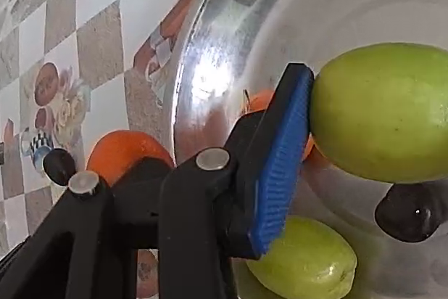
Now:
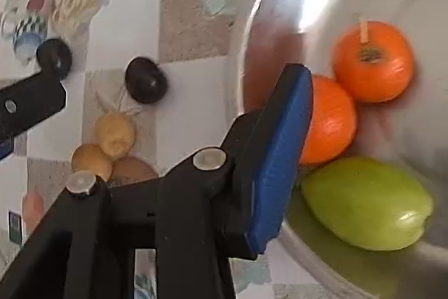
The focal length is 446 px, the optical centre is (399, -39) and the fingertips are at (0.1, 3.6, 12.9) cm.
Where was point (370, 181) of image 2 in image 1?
[291, 240]
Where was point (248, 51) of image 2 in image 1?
[177, 137]
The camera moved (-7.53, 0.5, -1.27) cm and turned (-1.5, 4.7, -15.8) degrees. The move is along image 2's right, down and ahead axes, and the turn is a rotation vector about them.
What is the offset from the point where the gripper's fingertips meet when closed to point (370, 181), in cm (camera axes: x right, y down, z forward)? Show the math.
Match in image 1: (291, 240)
Lens distortion: too large to triangulate
Depth ≈ 16.0 cm
Right of the camera ≈ -1.2 cm
Down from the camera ≈ 8.7 cm
From the fingertips = (right, down, depth) - fingertips = (-1.2, 8.7, 16.0) - (0.1, 3.6, 12.9) = (-1.3, 5.1, 3.1) cm
Would the fingertips close on that exact spot? no
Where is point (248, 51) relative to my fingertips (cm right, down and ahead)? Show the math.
Match in image 1: (177, 137)
Lens distortion: too large to triangulate
Depth ≈ 19.4 cm
Right of the camera ≈ -7.0 cm
Down from the camera ≈ 4.2 cm
From the fingertips = (right, down, depth) - fingertips = (-7.0, 4.2, 19.4) - (0.1, 3.6, 12.9) = (-7.1, 0.6, 6.5) cm
Would the fingertips close on that exact spot? no
